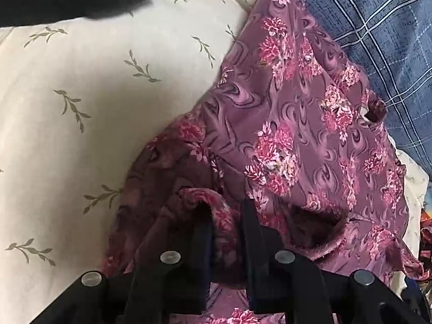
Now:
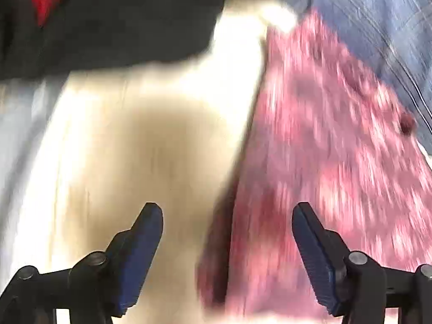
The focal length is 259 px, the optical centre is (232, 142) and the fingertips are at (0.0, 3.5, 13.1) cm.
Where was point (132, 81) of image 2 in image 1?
[66, 28]
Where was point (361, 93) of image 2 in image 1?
[327, 69]
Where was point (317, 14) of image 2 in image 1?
out of view
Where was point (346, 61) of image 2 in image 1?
[314, 32]
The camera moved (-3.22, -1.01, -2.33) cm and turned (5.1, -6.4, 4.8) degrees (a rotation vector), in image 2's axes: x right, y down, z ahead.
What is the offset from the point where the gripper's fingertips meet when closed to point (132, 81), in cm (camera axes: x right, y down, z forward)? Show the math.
Match in image 1: (66, 28)
Lens distortion: too large to triangulate
Depth ≈ 16.5 cm
Right of the camera ≈ -6.9 cm
Down from the camera ≈ -4.2 cm
Offset = (right, down, depth) − fingertips = (-6.9, -4.2, 16.5) − (0.0, 3.5, 13.1) = (-6.9, -7.7, 3.4) cm
Between the fingers? no
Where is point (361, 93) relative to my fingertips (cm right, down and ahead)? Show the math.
Match in image 1: (327, 69)
Lens distortion: too large to triangulate
Depth ≈ 30.2 cm
Right of the camera ≈ 16.9 cm
Down from the camera ≈ -6.3 cm
Offset = (right, down, depth) − fingertips = (16.9, -6.3, 30.2) − (0.0, 3.5, 13.1) = (16.9, -9.8, 17.1) cm
Between the fingers? no
